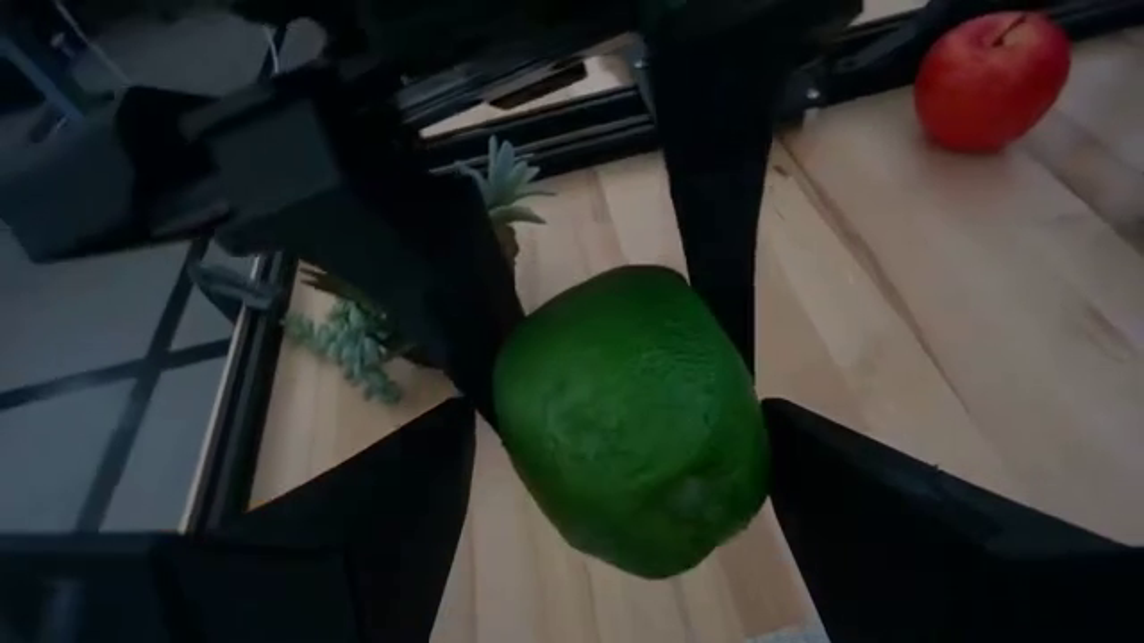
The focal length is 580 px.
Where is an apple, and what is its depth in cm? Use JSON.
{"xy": [994, 65], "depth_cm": 34.5}
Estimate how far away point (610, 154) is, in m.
0.454
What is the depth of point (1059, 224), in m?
0.342
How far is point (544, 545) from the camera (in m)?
0.281
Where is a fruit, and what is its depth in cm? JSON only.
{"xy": [633, 434], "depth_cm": 8.9}
